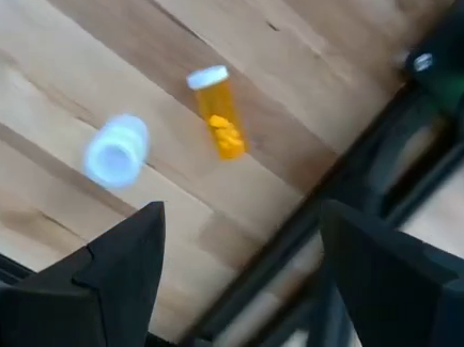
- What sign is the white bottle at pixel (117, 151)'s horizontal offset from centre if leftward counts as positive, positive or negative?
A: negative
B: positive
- B
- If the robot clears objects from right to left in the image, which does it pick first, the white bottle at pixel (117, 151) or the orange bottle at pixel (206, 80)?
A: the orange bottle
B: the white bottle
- A
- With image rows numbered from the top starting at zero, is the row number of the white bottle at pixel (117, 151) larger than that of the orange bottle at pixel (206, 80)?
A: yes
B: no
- A
